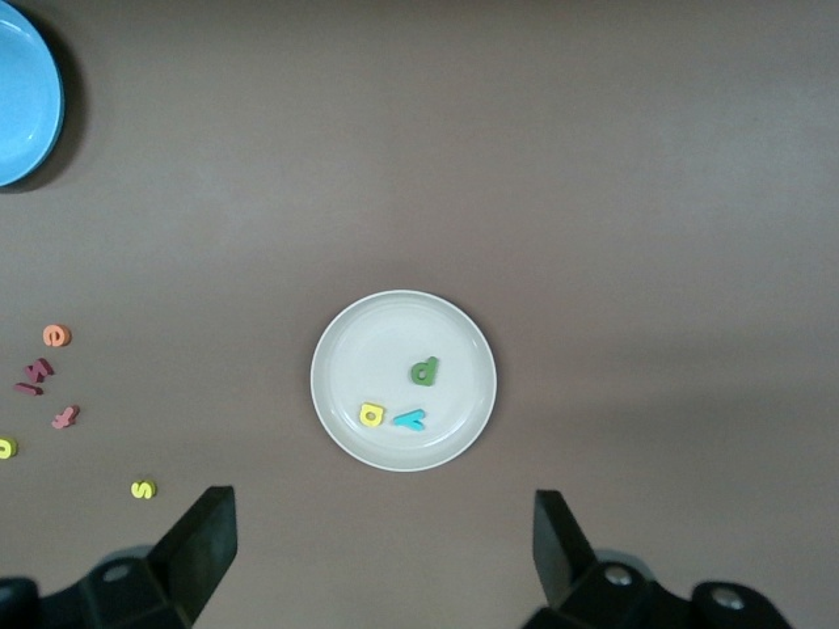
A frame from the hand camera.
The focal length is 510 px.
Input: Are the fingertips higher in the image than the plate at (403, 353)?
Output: no
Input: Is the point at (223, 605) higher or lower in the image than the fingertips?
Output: lower
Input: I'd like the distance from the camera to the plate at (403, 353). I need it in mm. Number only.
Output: 556
